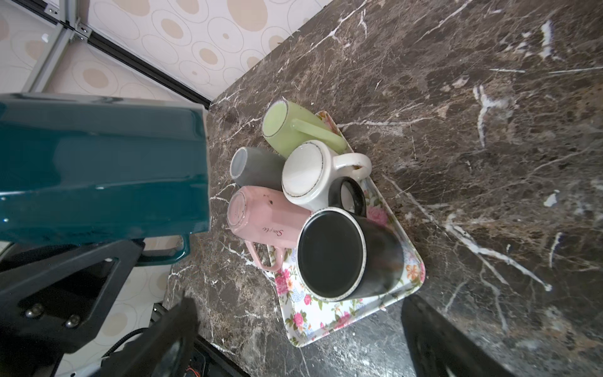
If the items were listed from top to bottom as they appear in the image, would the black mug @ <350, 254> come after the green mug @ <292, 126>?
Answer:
yes
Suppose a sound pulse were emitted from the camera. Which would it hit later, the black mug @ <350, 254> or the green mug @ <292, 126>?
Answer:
the green mug
